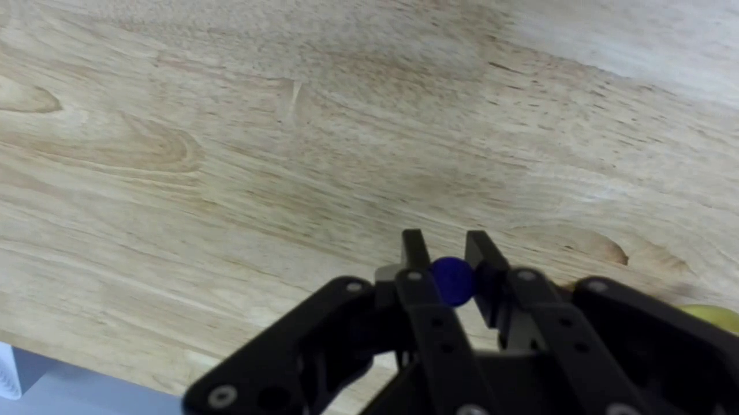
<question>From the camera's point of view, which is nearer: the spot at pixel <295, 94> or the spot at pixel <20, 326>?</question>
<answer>The spot at pixel <295, 94></answer>
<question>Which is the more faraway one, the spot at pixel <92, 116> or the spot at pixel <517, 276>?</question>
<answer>The spot at pixel <92, 116></answer>
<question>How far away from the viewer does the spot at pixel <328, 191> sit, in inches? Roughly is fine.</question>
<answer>Around 11 inches</answer>
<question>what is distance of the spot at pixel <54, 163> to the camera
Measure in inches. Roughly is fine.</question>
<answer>Around 11 inches</answer>
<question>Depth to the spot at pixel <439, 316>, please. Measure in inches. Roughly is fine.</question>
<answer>Around 4 inches</answer>
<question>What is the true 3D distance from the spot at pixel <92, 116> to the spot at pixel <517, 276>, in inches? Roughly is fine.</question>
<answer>Around 11 inches</answer>
